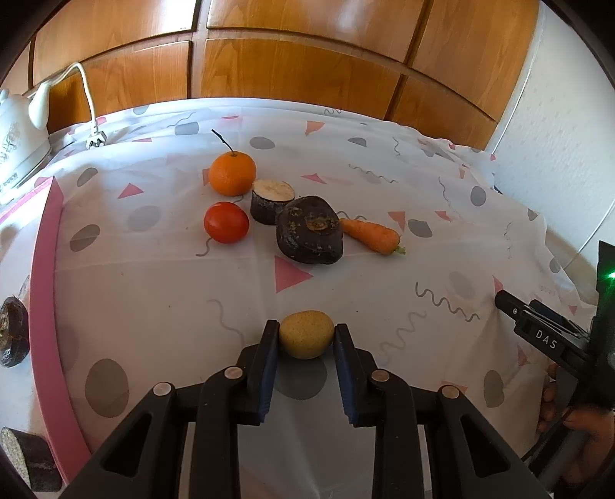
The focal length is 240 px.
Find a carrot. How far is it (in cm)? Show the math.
Pixel: (379, 238)
Opposite edges: (368, 247), (377, 223)
Span in pixels = √((377 − 368)² + (247 − 223)²) = 26 px
Physical span ≈ 2.0 cm
Depth = focal length × physical span ÷ span in pixels = 240 × 2.0 ÷ 26 = 18.5 cm
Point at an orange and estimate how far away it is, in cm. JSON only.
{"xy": [233, 169], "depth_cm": 16.9}
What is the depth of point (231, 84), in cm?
29.1
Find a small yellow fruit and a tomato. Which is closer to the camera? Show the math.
Small yellow fruit: pixel (306, 333), depth ≈ 10.2 cm
Tomato: pixel (225, 222), depth ≈ 14.0 cm
Compare the depths: 10.2 < 14.0
Closer to the camera: small yellow fruit
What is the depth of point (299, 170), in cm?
23.2
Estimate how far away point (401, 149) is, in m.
0.306
